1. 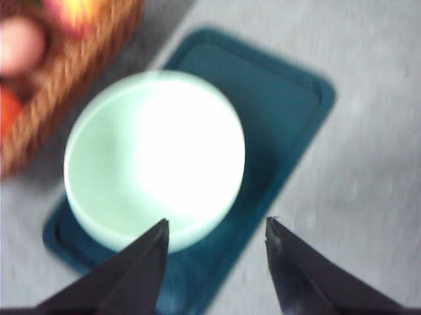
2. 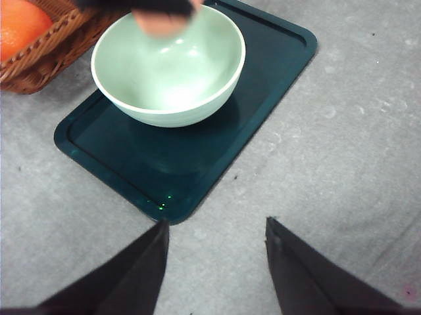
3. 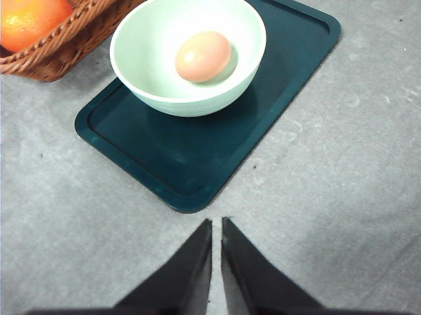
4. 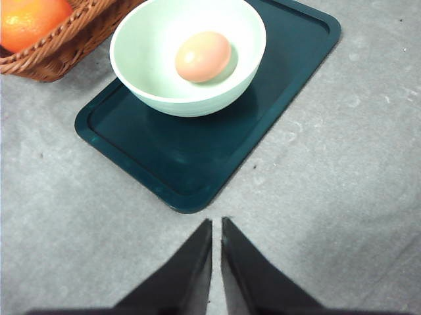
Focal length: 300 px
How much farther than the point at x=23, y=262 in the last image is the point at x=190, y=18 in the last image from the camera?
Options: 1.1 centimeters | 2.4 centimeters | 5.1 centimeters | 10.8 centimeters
5.1 centimeters

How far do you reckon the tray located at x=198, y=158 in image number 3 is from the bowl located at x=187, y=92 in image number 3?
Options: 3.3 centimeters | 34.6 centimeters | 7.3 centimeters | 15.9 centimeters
7.3 centimeters

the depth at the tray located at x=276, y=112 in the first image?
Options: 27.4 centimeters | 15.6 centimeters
27.4 centimeters

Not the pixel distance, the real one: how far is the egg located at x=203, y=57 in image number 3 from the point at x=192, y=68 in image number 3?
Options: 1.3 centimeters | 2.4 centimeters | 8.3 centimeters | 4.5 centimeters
1.3 centimeters

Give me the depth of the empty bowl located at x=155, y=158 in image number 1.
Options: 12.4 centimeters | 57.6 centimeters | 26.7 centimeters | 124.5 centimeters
26.7 centimeters

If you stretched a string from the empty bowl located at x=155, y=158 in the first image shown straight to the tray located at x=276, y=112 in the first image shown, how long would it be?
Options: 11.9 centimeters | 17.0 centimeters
11.9 centimeters

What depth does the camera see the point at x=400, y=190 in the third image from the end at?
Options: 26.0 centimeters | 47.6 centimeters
26.0 centimeters

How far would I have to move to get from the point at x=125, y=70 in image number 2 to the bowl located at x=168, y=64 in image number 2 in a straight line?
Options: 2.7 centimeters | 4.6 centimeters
4.6 centimeters

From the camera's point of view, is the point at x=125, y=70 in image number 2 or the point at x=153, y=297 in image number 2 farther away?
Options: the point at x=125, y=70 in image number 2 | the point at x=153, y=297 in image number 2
the point at x=125, y=70 in image number 2

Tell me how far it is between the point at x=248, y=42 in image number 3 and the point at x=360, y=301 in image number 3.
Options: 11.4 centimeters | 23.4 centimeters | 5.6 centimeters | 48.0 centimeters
23.4 centimeters

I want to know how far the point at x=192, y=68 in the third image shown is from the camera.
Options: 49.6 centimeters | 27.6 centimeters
27.6 centimeters

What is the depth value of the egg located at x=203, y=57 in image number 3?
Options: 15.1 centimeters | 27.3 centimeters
27.3 centimeters

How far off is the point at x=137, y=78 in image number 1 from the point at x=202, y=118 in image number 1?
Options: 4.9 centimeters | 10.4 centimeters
10.4 centimeters

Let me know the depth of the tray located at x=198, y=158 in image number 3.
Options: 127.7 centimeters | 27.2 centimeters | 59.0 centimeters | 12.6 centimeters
27.2 centimeters

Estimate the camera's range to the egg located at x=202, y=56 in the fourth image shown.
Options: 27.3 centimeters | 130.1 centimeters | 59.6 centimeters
27.3 centimeters

